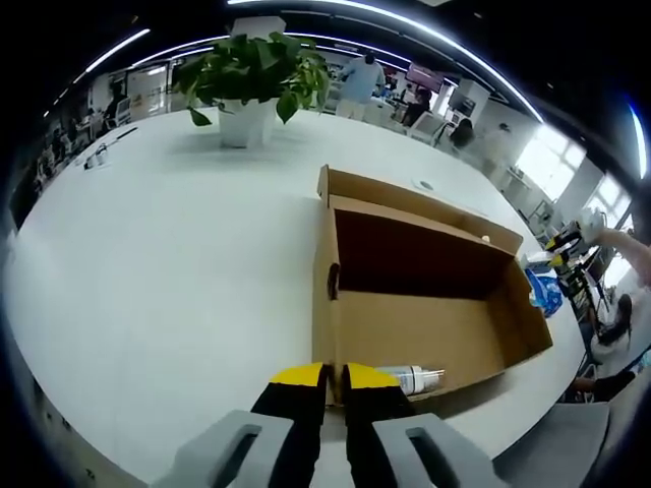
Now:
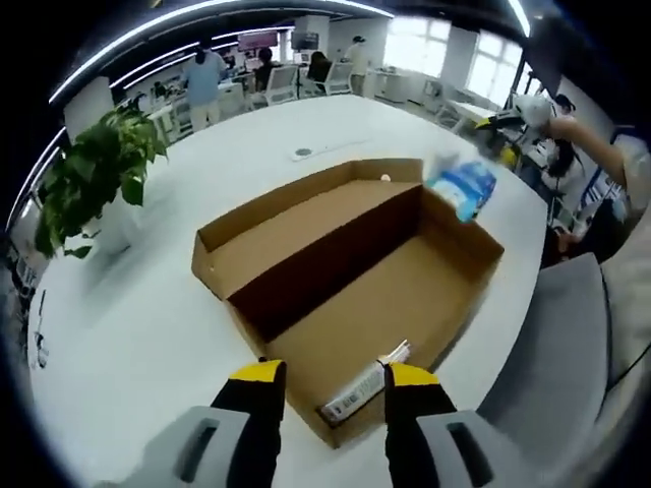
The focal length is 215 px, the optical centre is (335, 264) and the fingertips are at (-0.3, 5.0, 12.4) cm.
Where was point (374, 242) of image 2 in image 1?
[454, 276]
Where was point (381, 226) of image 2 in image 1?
[469, 265]
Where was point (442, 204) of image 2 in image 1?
[523, 282]
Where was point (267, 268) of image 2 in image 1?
[379, 215]
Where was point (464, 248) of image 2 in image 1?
[520, 330]
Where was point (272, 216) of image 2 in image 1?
[384, 204]
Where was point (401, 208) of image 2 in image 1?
[488, 267]
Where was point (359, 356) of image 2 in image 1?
[397, 353]
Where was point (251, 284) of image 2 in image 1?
[358, 215]
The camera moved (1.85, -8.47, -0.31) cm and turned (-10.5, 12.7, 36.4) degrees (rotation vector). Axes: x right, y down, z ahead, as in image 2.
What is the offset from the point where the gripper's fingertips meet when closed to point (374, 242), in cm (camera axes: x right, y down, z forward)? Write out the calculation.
Same point in image 1: (454, 276)
Lens distortion: too large to triangulate
Depth ≈ 28.6 cm
Right of the camera = (x - centre x) · depth / focal length = (374 - 335) · 28.6 / 215 = 5.2 cm
Down from the camera = (y - centre y) · depth / focal length = (242 - 264) · 28.6 / 215 = -2.9 cm
Offset = (right, down, depth) - fingertips = (5.2, -2.9, 28.6) - (-0.3, 5.0, 12.4) = (5.5, -7.9, 16.2) cm
Between the fingers? no
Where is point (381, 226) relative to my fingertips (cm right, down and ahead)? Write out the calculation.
Same point in image 1: (469, 265)
Lens distortion: too large to triangulate
Depth ≈ 27.1 cm
Right of the camera ≈ 6.0 cm
Down from the camera ≈ -5.0 cm
Offset = (right, down, depth) - fingertips = (6.0, -5.0, 27.1) - (-0.3, 5.0, 12.4) = (6.3, -10.0, 14.7) cm
Between the fingers? no
